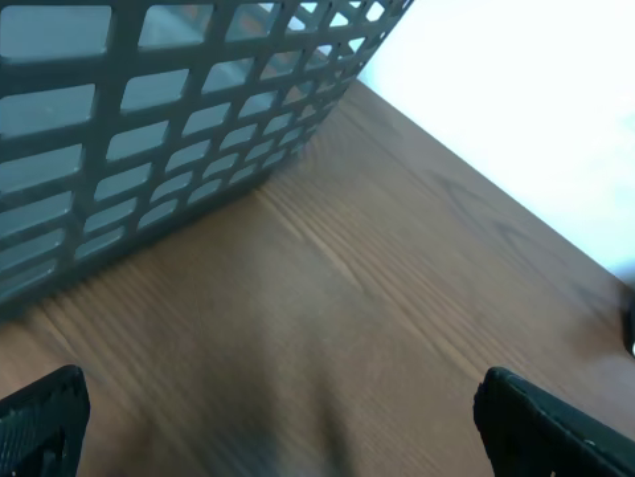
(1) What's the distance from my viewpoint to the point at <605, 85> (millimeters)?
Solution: 503 mm
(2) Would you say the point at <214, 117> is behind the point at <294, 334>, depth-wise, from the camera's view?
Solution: No
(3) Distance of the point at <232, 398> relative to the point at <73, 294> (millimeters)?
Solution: 104 mm
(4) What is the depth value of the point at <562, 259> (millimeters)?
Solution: 545 mm
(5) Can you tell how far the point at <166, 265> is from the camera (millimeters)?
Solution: 263 mm
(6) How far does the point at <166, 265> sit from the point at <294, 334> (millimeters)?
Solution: 93 mm
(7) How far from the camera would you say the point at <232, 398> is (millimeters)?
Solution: 231 mm
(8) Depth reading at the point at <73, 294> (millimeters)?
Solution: 223 mm
